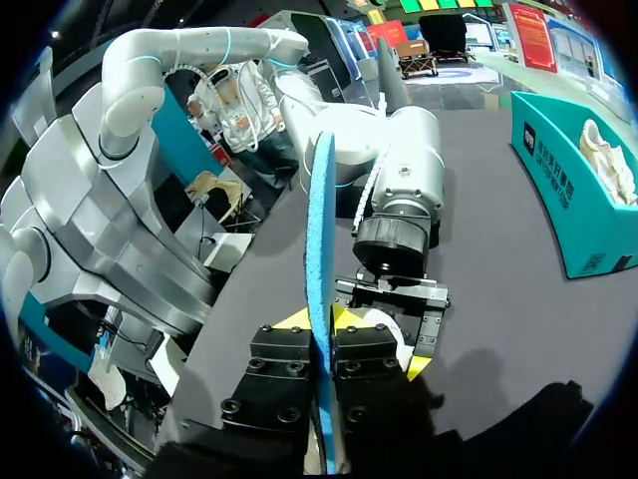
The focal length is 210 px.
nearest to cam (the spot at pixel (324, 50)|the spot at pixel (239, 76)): the spot at pixel (239, 76)
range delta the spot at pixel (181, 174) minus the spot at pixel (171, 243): 125 cm
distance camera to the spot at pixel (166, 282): 52 cm
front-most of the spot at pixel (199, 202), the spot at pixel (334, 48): the spot at pixel (199, 202)
